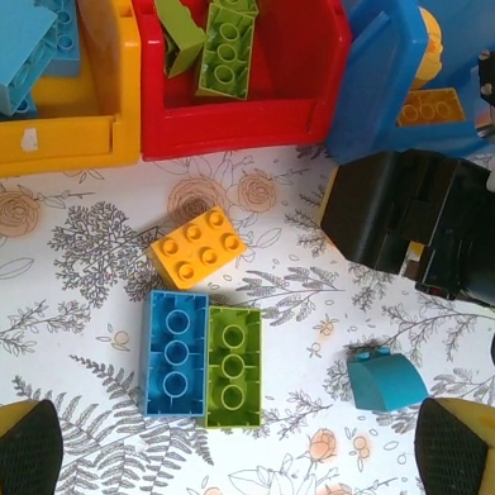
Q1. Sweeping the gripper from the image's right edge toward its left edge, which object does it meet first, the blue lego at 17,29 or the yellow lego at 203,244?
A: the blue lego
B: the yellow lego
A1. B

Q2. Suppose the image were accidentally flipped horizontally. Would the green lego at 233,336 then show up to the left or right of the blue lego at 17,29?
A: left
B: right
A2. A

